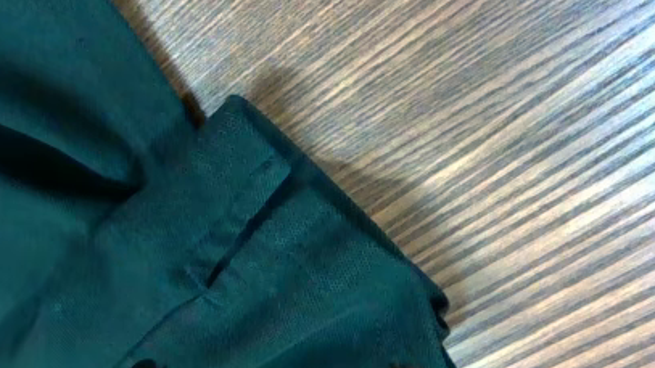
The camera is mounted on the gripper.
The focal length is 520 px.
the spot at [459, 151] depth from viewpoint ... 14.8 cm.
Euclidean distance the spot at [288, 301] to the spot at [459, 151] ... 6.7 cm.
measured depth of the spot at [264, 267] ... 15.8 cm.
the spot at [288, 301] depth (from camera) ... 16.0 cm.
